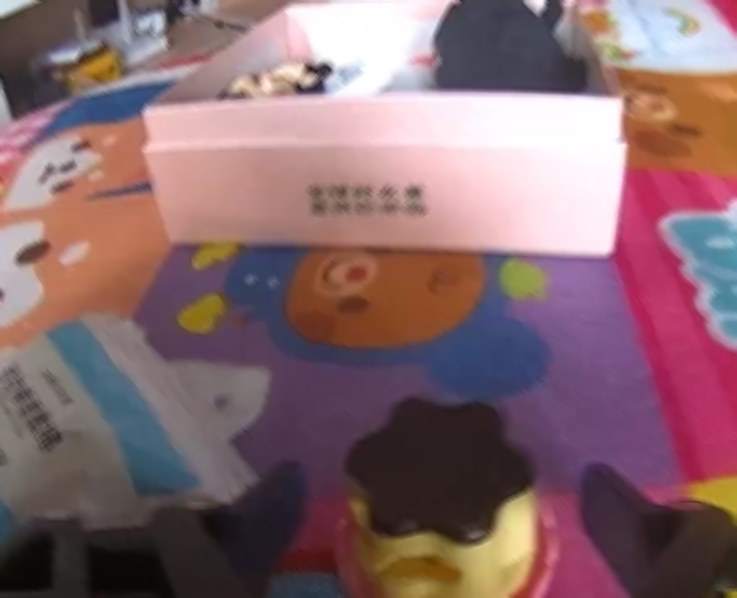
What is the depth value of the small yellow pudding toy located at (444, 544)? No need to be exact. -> 4 inches
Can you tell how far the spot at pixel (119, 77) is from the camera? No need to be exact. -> 56 inches
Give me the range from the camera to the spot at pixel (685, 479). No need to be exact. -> 6 inches
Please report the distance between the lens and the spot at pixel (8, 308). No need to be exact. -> 10 inches
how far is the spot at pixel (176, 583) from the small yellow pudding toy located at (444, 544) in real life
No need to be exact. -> 2 inches
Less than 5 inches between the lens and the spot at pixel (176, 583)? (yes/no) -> Yes
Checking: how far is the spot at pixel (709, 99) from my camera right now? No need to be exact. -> 15 inches
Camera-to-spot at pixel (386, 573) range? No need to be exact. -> 4 inches
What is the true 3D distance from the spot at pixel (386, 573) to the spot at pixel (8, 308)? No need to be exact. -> 9 inches
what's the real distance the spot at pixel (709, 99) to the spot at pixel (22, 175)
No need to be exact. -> 19 inches
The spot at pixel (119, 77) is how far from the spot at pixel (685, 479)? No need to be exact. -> 62 inches
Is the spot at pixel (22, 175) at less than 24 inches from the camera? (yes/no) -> Yes
